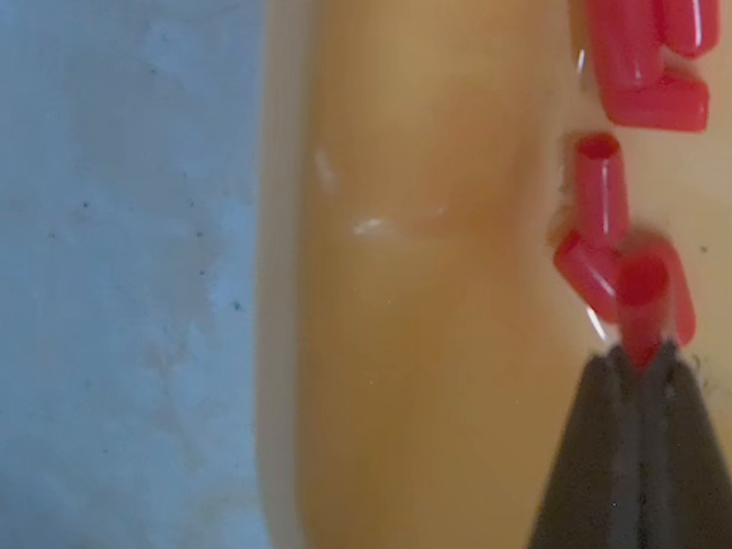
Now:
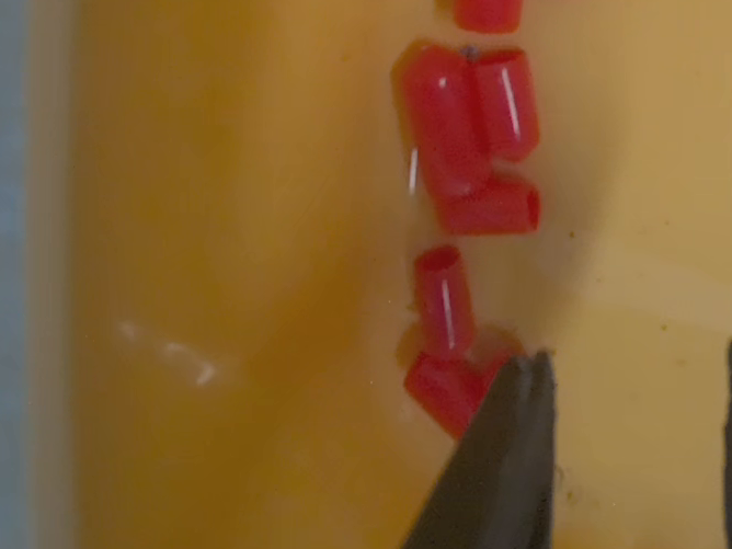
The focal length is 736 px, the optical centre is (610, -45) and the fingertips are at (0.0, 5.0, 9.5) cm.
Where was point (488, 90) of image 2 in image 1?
out of view
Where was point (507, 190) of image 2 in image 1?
[680, 88]
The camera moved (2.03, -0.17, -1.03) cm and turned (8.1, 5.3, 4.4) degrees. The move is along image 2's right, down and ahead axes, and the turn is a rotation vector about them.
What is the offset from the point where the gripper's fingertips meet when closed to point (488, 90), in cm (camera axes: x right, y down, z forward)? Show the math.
Same point in image 1: out of view, so can't triangulate
Depth ≈ 12.3 cm
Right of the camera ≈ -2.1 cm
Down from the camera ≈ 2.1 cm
From the fingertips = (right, down, depth) - fingertips = (-2.1, 2.1, 12.3) - (0.0, 5.0, 9.5) = (-2.1, -2.9, 2.8) cm
If I closed now, would that point be between the fingertips? no
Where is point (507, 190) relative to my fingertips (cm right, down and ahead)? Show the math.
Same point in image 1: (680, 88)
Lens distortion: small
Corrected for the turn = (680, 88) rotated by (-8.1, -5.3, -4.4) degrees = (627, 195)
Parallax in x = 627 - 507 = 120 px
Pixels from centre = 627 - 610 = 17 px
Depth = (focal length × move right - pixels from centre × move ahead) / parallax = (736 × 2.03 - 17 × (-1.03)) / 120 = (1494.08 - (-17.51)) / 120 = 1511.59 / 120 = 12.6 cm
Right of the camera ≈ -1.8 cm
Down from the camera ≈ 3.8 cm
From the fingertips = (right, down, depth) - fingertips = (-1.8, 3.8, 12.6) - (0.0, 5.0, 9.5) = (-1.8, -1.2, 3.1) cm
If I closed now, would that point be between the fingertips? no
